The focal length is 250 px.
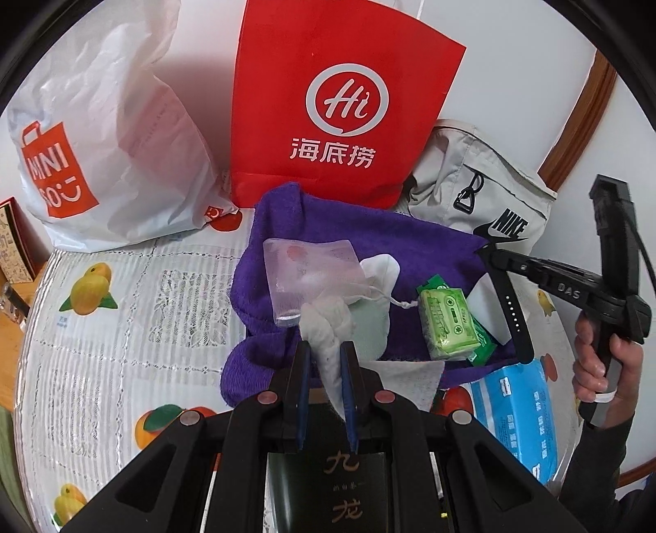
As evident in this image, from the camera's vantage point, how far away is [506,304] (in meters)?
0.20

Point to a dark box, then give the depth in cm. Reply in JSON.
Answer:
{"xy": [328, 492], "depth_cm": 10.5}

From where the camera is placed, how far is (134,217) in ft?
0.60

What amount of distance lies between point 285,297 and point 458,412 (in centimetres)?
15.4

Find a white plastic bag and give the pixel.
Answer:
(103, 144)

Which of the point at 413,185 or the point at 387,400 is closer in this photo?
the point at 387,400

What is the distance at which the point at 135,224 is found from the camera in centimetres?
19.1

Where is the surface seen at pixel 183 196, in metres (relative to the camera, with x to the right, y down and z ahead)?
(-0.142, -0.089, 0.215)

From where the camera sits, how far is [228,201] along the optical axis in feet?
0.95

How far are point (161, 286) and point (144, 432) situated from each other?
0.14m

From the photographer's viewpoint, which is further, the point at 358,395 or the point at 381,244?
the point at 381,244

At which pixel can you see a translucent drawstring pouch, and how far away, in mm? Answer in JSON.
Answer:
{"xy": [308, 275], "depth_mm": 212}

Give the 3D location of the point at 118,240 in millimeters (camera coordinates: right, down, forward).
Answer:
(-214, -46, 196)

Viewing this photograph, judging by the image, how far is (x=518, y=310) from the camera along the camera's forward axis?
194mm

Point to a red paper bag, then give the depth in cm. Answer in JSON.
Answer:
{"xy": [340, 103], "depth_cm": 20.2}

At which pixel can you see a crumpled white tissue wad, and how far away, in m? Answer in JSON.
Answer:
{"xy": [328, 328], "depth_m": 0.122}

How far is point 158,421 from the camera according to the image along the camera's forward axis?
0.483ft

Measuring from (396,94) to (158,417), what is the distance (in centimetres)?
37.1

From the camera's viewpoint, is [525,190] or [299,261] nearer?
[299,261]

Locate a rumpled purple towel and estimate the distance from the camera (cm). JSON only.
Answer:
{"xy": [369, 234], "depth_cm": 30.9}

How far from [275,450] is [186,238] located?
0.25m

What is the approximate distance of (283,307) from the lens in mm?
189

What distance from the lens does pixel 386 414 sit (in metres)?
0.07
